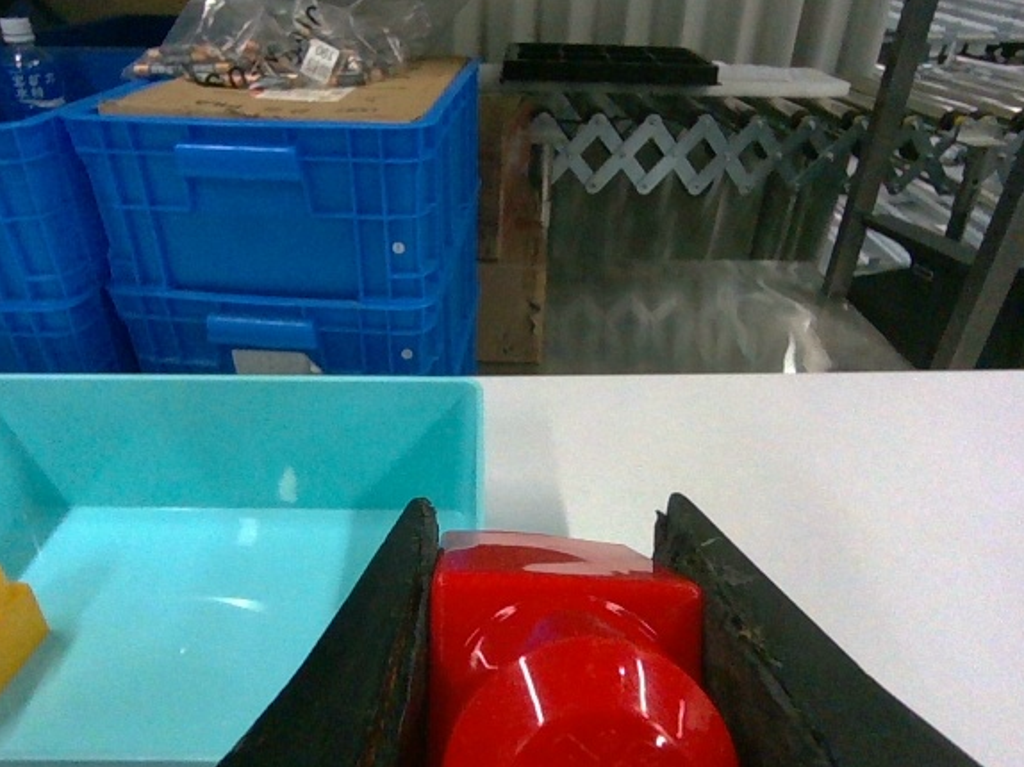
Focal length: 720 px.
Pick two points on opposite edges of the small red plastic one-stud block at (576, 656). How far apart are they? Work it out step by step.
True size ~ 3.0 cm
Endpoints: (432, 656), (700, 656)
Apparent size = 700 - 432 = 268 px
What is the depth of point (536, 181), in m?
1.383
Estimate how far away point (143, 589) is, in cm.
41.8
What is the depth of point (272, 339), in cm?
66.0
